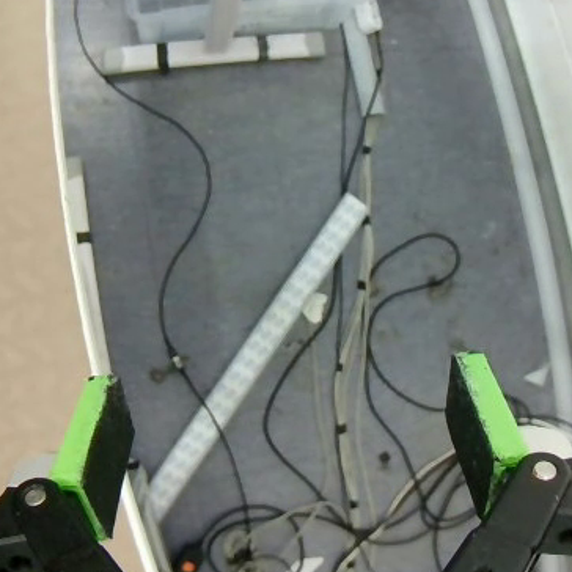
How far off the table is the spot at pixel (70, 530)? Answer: It's 21.0 cm up.
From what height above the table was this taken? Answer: The camera is at 30.6 cm.
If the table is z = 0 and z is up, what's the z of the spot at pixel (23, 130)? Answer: It's 0.0 cm up.
